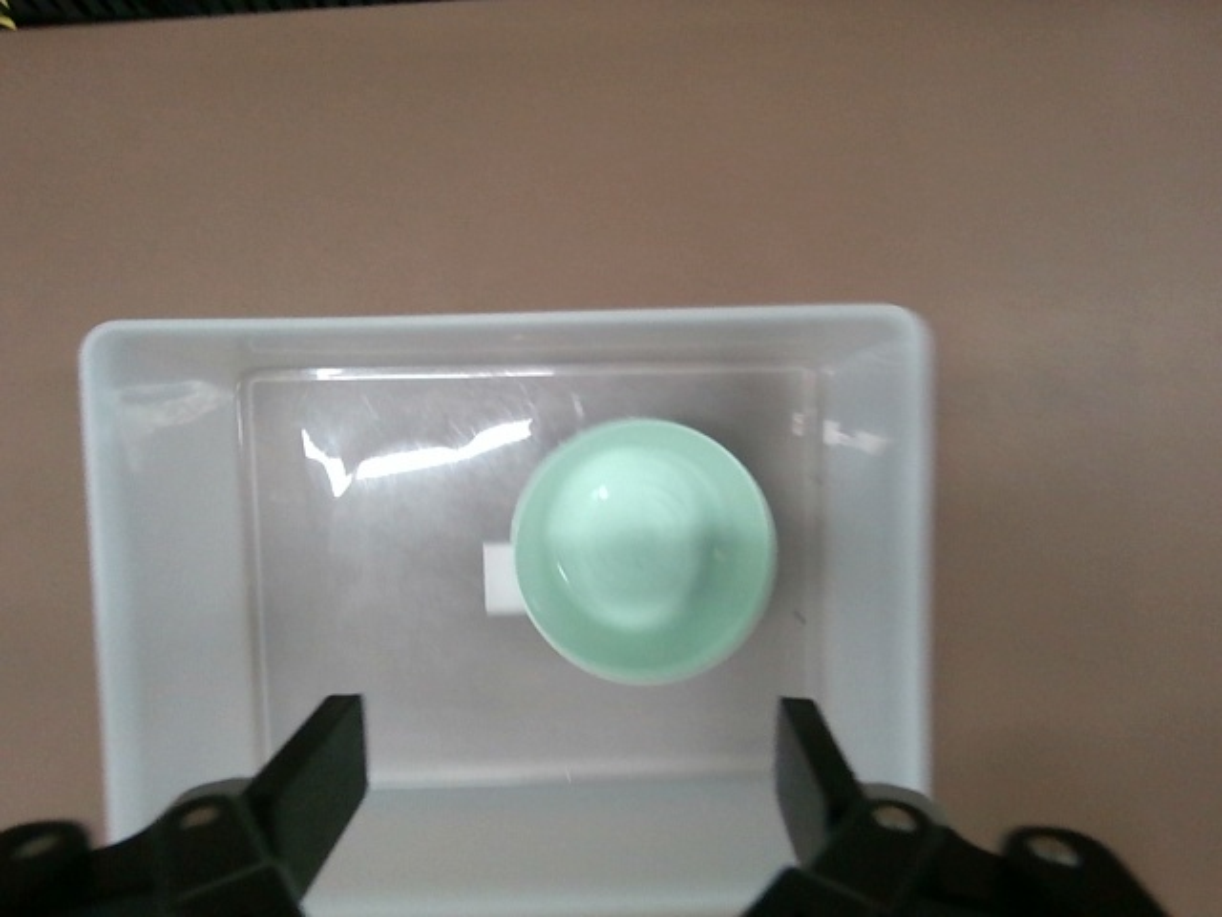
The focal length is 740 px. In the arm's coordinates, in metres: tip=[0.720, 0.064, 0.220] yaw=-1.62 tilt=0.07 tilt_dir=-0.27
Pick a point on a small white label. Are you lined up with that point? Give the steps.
Small white label: at (499, 575)
Spot straight below the gripper: (591, 582)
Offset right in the image ~ -0.046 m
Offset up in the image ~ 0.005 m
Image right, in the arm's axes = (cos(yaw), sin(yaw)) = (cos(-1.62), sin(-1.62)) = (-0.049, -0.999)
Image up, in the arm's axes = (-sin(yaw), cos(yaw)) = (0.999, -0.049)
Move = offset right * image right + offset up * image up = -0.046 * (-0.049, -0.999) + 0.005 * (0.999, -0.049) = (0.007, 0.046) m
New position = tip + move = (0.720, 0.064) + (0.007, 0.046) = (0.727, 0.110) m
Distance to move = sqrt(0.007**2 + 0.046**2) = 0.047 m
Lined up (within 0.02 m)? 0.047 >= 0.02, so no
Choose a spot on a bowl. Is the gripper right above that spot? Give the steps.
Bowl: at (646, 553)
Spot straight below the gripper: (591, 582)
Offset right in the image ~ 0.028 m
Offset up in the image ~ 0.014 m
Image right, in the arm's axes = (cos(yaw), sin(yaw)) = (cos(-1.62), sin(-1.62)) = (-0.049, -0.999)
Image up, in the arm's axes = (-sin(yaw), cos(yaw)) = (0.999, -0.049)
Move = offset right * image right + offset up * image up = 0.028 * (-0.049, -0.999) + 0.014 * (0.999, -0.049) = (0.013, -0.029) m
New position = tip + move = (0.720, 0.064) + (0.013, -0.029) = (0.733, 0.035) m
Distance to move = sqrt(0.013**2 + (-0.029)**2) = 0.032 m
Lined up (within 0.02 m)? 0.032 >= 0.02, so no
